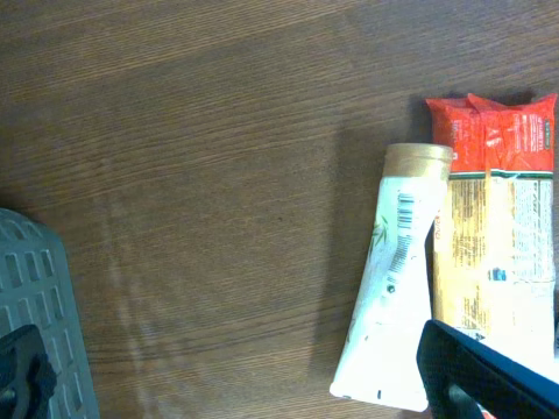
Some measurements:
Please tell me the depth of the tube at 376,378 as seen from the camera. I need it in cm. About 30.8 centimetres.
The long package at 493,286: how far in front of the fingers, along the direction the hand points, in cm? 16.1 centimetres in the pointing direction.
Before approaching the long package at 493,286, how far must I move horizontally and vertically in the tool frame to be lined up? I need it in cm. Move 19.8 centimetres to the right and 10.6 centimetres down.
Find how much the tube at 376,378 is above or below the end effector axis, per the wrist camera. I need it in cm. Should be 18.8 centimetres down.
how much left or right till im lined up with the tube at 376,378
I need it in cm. Best guess: 11.7 centimetres to the right.
